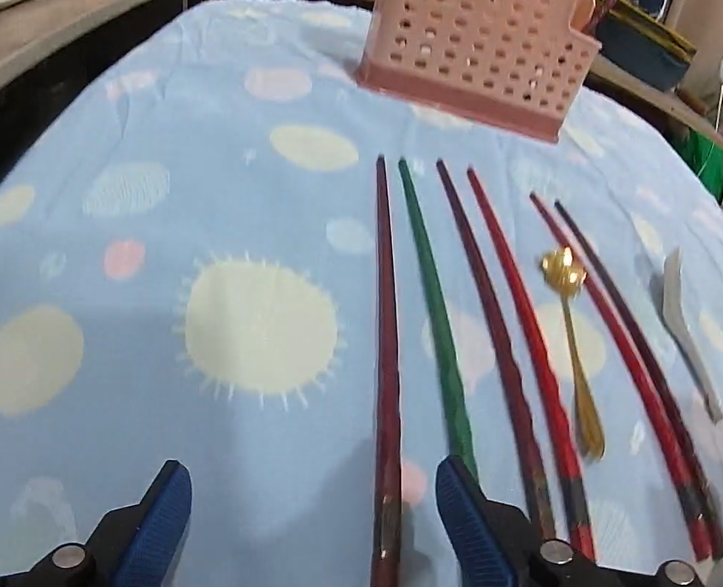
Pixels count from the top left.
Q: From where this photo was taken, how far away is the surface at (184,170)?
[a] 343 mm
[b] 532 mm
[c] 143 mm
[d] 221 mm
A: [d]
Q: Please determine how far apart the surface at (215,84) and the surface at (11,563) are.
[a] 606 mm
[b] 2305 mm
[c] 311 mm
[d] 1181 mm
A: [c]
Q: Can you tell how much farther the camera is from the surface at (610,213) than from the surface at (30,410)?
[a] 89 mm
[b] 180 mm
A: [b]
Q: How far from the camera would you say the surface at (11,563) is?
[a] 178 mm
[b] 22 mm
[c] 89 mm
[d] 44 mm
A: [c]
Q: From this vantage point, how far off is the surface at (215,84)?
[a] 630 mm
[b] 292 mm
A: [b]
Q: Which is nearest the camera out of the surface at (201,437) and the surface at (578,217)?
[a] the surface at (201,437)
[b] the surface at (578,217)
A: [a]
Q: How distant is the surface at (578,217) from the surface at (610,213)?
[a] 84 mm
[b] 45 mm
A: [b]
